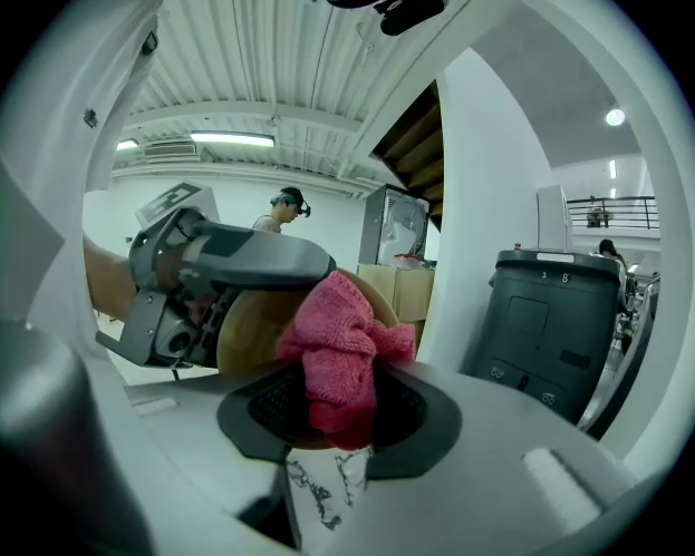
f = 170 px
Check the photo: how much farther is the surface at [247, 169] than the surface at [469, 283]? Answer in m. Digits only.
=> 1.69
From where the camera sits, does the surface at [407, 322] lie nearer than the surface at [416, 215]? True or false?
=> true
what depth is the surface at [473, 159] at
Answer in m. Digits only.
=> 0.70
i need the depth for the surface at [332, 237]
Answer in m. Digits only.
=> 3.33
distance camera the surface at [393, 158]
Answer in m. Digits only.
=> 2.00
